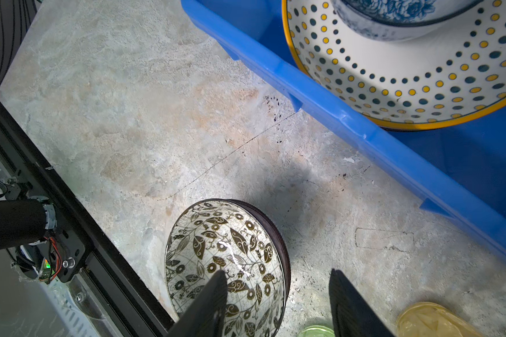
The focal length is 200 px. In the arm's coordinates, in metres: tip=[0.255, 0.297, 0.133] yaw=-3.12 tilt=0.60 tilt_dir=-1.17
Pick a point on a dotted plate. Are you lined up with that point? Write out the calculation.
Dotted plate: pixel (435, 81)
Going straight down, the gripper lands at: (302, 228)
Offset right in the image ≈ 0.116 m
Offset up in the image ≈ 0.125 m
Image right, in the arm's axes = (cos(yaw), sin(yaw)) = (cos(-3.12), sin(-3.12)) = (-1.000, -0.022)
Image up, in the arm's axes = (-sin(yaw), cos(yaw)) = (0.022, -1.000)
Move = offset right × image right + offset up × image up = 0.116 × (-1.000, -0.022) + 0.125 × (0.022, -1.000) = (-0.113, -0.128) m
New position = tip + move = (0.255, 0.297) + (-0.113, -0.128) = (0.142, 0.169) m
Length of the move = √((-0.113)² + (-0.128)²) = 0.171 m
Lined up (within 0.02 m)? 0.171 ≥ 0.02, so no
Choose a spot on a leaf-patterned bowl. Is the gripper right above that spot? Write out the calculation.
Leaf-patterned bowl: pixel (224, 235)
Going straight down, the gripper lands at: (302, 228)
Offset right in the image ≈ -0.080 m
Offset up in the image ≈ -0.005 m
Image right, in the arm's axes = (cos(yaw), sin(yaw)) = (cos(-3.12), sin(-3.12)) = (-1.000, -0.022)
Image up, in the arm's axes = (-sin(yaw), cos(yaw)) = (0.022, -1.000)
Move = offset right × image right + offset up × image up = -0.080 × (-1.000, -0.022) + (-0.005) × (0.022, -1.000) = (0.080, 0.007) m
New position = tip + move = (0.255, 0.297) + (0.080, 0.007) = (0.335, 0.304) m
Length of the move = √(0.080² + 0.007²) = 0.080 m
Lined up (within 0.02 m)? 0.080 ≥ 0.02, so no
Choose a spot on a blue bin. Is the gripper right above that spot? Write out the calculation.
Blue bin: pixel (472, 167)
Going straight down, the gripper lands at: (302, 228)
Offset right in the image ≈ 0.154 m
Offset up in the image ≈ 0.059 m
Image right, in the arm's axes = (cos(yaw), sin(yaw)) = (cos(-3.12), sin(-3.12)) = (-1.000, -0.022)
Image up, in the arm's axes = (-sin(yaw), cos(yaw)) = (0.022, -1.000)
Move = offset right × image right + offset up × image up = 0.154 × (-1.000, -0.022) + 0.059 × (0.022, -1.000) = (-0.153, -0.062) m
New position = tip + move = (0.255, 0.297) + (-0.153, -0.062) = (0.102, 0.235) m
Length of the move = √((-0.153)² + (-0.062)²) = 0.165 m
Lined up (within 0.02 m)? 0.165 ≥ 0.02, so no
